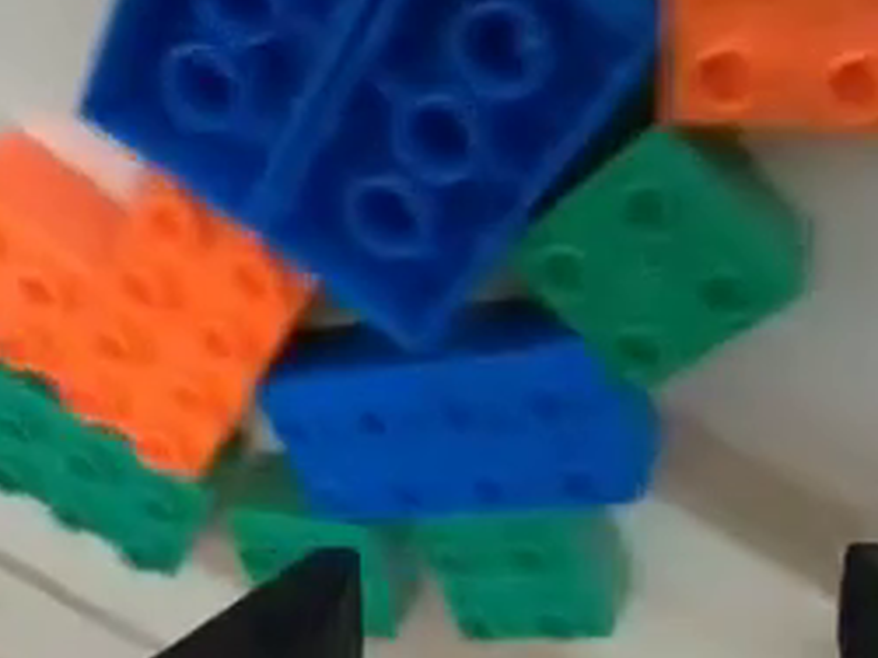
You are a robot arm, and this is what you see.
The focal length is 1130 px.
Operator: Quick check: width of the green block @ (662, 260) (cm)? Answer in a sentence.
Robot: It measures about 3.3cm.
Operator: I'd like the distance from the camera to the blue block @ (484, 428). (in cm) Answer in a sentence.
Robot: The depth is 18.4cm.
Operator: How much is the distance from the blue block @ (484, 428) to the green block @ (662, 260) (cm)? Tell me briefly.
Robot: Best guess: 4.4cm.
